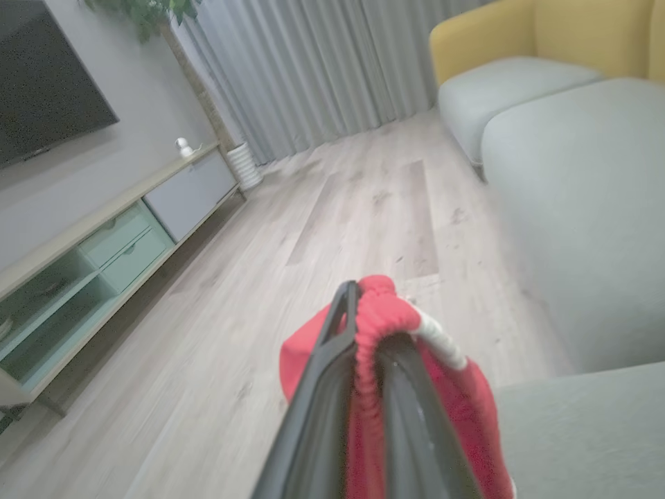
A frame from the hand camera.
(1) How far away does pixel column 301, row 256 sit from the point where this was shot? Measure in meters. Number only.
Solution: 1.698
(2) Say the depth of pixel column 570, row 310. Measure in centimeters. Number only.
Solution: 58.5
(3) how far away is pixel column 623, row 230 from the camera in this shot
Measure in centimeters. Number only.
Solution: 52.6
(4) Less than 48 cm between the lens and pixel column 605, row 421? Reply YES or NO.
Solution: YES
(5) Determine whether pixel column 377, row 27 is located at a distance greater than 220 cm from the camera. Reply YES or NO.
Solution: YES
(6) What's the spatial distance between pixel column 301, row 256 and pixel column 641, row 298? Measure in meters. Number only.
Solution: 1.394
